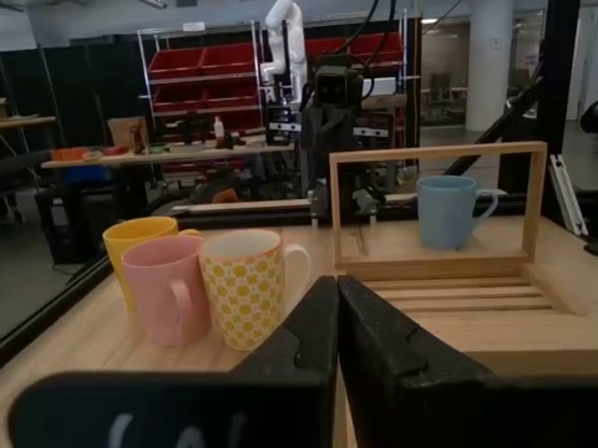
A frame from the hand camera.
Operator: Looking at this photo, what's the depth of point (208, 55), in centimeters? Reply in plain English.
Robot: In camera coordinates, point (208, 55) has a depth of 467.2 centimeters.
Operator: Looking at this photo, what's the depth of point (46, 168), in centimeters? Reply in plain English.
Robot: In camera coordinates, point (46, 168) has a depth of 345.7 centimeters.
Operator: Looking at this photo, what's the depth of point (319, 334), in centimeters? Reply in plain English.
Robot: In camera coordinates, point (319, 334) has a depth of 7.2 centimeters.
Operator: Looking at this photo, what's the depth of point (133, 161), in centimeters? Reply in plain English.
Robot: In camera coordinates, point (133, 161) has a depth of 315.3 centimeters.
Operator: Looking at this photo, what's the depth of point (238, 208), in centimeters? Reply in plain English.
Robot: In camera coordinates, point (238, 208) has a depth of 87.8 centimeters.
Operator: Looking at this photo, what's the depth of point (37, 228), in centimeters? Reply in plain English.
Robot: In camera coordinates, point (37, 228) has a depth of 426.1 centimeters.
